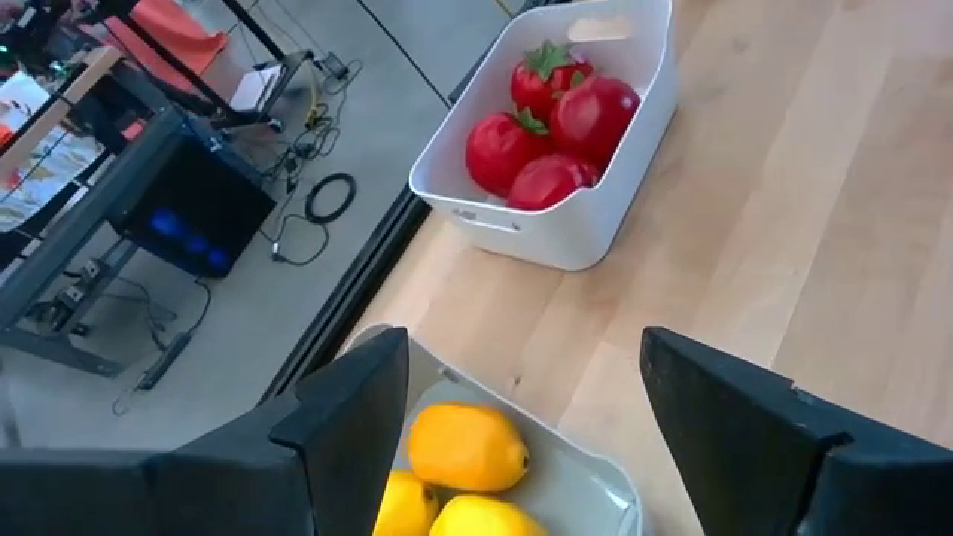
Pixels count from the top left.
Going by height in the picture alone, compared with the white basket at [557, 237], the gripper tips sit lower.
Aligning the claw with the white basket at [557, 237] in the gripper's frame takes 3.8 centimetres right and 2.8 centimetres down.
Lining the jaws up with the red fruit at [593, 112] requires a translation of 6.7 centimetres right and 4.6 centimetres up.
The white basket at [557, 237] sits 20.4 centimetres from the gripper's fingertips.
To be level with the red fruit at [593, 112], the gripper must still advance 25.3 centimetres.
